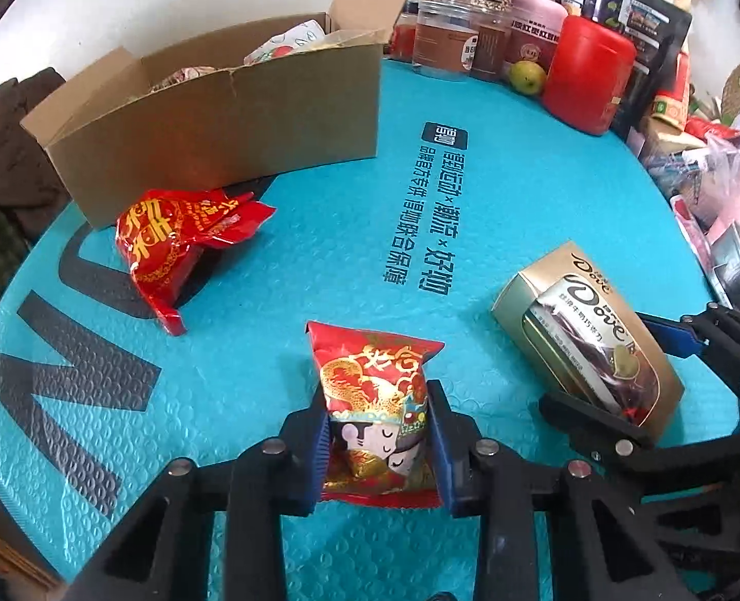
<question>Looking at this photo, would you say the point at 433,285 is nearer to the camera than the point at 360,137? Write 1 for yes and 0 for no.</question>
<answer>1</answer>
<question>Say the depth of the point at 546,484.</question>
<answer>62 mm</answer>
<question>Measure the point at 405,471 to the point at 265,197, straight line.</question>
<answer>173 mm</answer>
